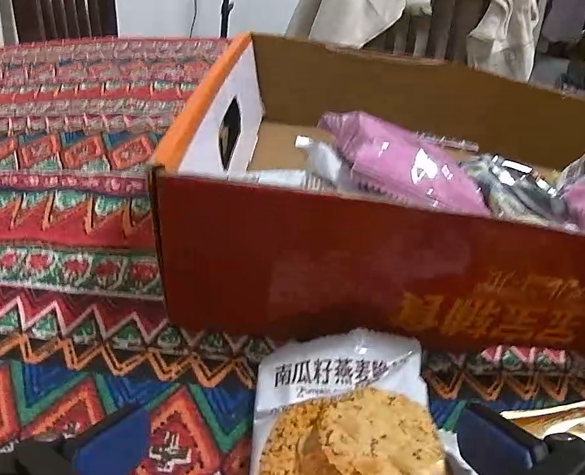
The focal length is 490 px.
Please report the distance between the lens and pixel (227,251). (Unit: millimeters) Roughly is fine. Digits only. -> 165
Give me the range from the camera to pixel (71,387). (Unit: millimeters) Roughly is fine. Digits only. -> 160
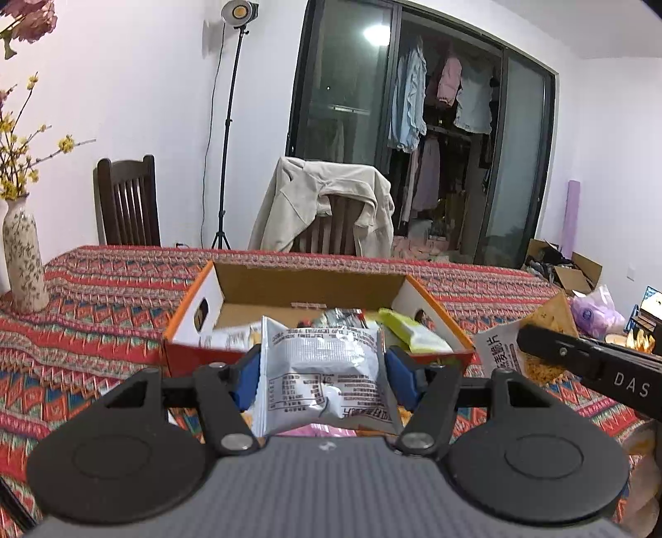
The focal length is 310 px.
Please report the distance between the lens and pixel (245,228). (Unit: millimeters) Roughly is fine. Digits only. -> 1905
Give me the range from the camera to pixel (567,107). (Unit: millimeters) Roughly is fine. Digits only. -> 1953
